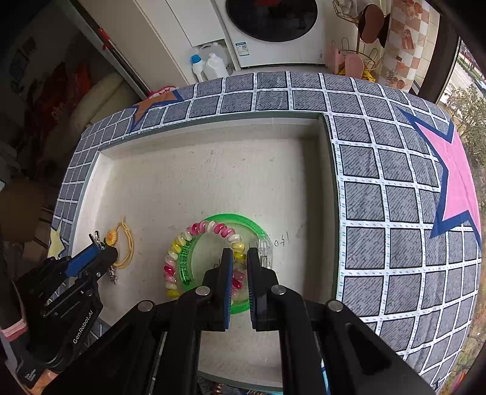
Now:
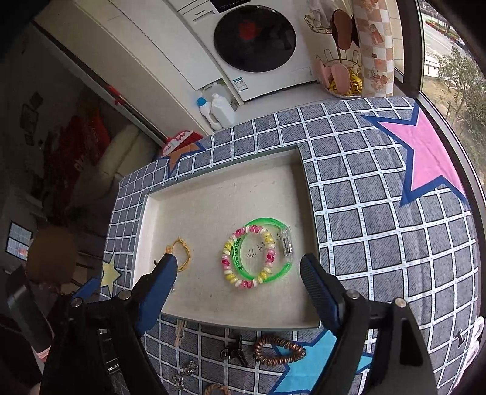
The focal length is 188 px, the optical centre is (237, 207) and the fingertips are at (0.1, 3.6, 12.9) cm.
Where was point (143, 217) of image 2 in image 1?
[89, 179]
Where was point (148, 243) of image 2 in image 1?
[92, 215]
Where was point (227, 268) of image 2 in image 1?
[170, 280]
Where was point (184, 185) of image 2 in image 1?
[146, 142]
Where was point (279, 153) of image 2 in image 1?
[286, 119]
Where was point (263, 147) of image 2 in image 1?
[263, 108]
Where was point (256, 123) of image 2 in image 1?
[259, 78]
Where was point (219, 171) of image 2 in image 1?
[194, 129]
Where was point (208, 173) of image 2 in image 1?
[179, 129]
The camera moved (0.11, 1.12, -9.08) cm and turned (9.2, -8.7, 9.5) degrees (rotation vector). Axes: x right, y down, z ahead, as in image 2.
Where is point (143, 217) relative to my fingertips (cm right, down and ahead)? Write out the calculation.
Match in image 1: (89, 179)
Lens distortion: too large to triangulate
Depth by eye ≈ 32.4 cm
Right of the camera ≈ -18.0 cm
Down from the camera ≈ 1.9 cm
From the fingertips = (right, down, depth) − fingertips = (-18.0, 1.9, 32.4) − (0.1, 3.6, 12.9) = (-18.1, -1.7, 19.5) cm
Between the fingers? no
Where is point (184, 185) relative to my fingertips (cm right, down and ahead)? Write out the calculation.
Match in image 1: (146, 142)
Lens distortion: too large to triangulate
Depth by eye ≈ 31.0 cm
Right of the camera ≈ -9.2 cm
Down from the camera ≈ -3.8 cm
From the fingertips = (right, down, depth) − fingertips = (-9.2, -3.8, 31.0) − (0.1, 3.6, 12.9) = (-9.3, -7.4, 18.1) cm
Between the fingers? no
